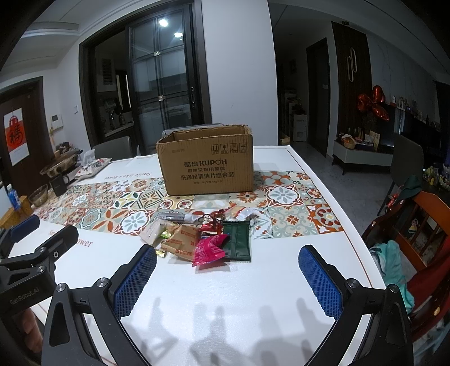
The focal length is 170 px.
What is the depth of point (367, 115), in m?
1.756
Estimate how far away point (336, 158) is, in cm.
219.6
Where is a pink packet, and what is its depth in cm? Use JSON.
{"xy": [209, 250], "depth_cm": 25.6}
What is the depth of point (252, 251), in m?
0.288
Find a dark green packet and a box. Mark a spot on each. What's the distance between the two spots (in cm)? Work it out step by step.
Dark green packet: pixel (238, 242), depth ≈ 29.7 cm
Box: pixel (207, 160), depth ≈ 40.2 cm
Gap in the image plane ≈ 17.6 cm
Depth gap = 40.2 - 29.7 = 10.5 cm
Total distance = √(gap in the image plane² + depth gap²) = √(17.6² + 10.5²) = 20.5 cm
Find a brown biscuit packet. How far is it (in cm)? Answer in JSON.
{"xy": [183, 243], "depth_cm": 27.3}
